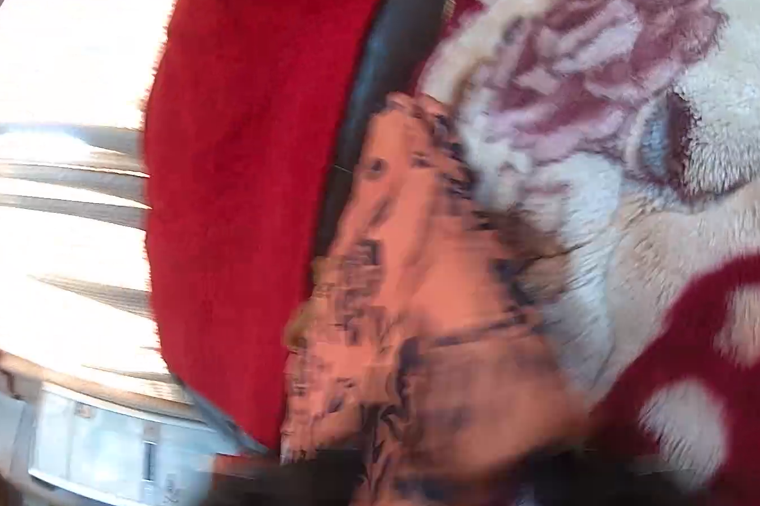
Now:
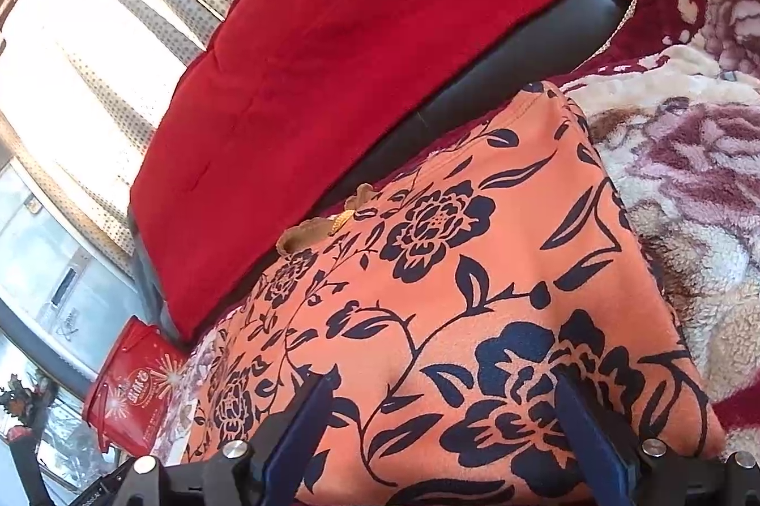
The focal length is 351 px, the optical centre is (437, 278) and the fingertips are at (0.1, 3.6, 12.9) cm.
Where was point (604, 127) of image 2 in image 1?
[456, 101]
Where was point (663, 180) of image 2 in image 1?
[514, 131]
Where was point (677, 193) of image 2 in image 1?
[528, 139]
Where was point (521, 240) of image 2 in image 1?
[404, 274]
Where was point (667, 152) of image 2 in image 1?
[514, 93]
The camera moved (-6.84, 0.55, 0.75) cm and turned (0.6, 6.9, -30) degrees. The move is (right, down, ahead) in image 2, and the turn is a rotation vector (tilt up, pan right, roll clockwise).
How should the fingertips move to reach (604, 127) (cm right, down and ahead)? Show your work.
In image 1: (456, 101)
Lens distortion: too large to triangulate
Depth ≈ 20.5 cm
Right of the camera ≈ 11.5 cm
Down from the camera ≈ -10.4 cm
From the fingertips = (right, down, depth) - fingertips = (11.5, -10.4, 20.5) - (0.1, 3.6, 12.9) = (11.4, -14.0, 7.6) cm
Is that point where the fingertips would close? no
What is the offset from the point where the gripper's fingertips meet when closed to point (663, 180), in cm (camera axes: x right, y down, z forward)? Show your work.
In image 1: (514, 131)
Lens distortion: too large to triangulate
Depth ≈ 14.7 cm
Right of the camera ≈ 11.6 cm
Down from the camera ≈ -5.0 cm
From the fingertips = (right, down, depth) - fingertips = (11.6, -5.0, 14.7) - (0.1, 3.6, 12.9) = (11.5, -8.6, 1.8) cm
Is that point where the fingertips would close? no
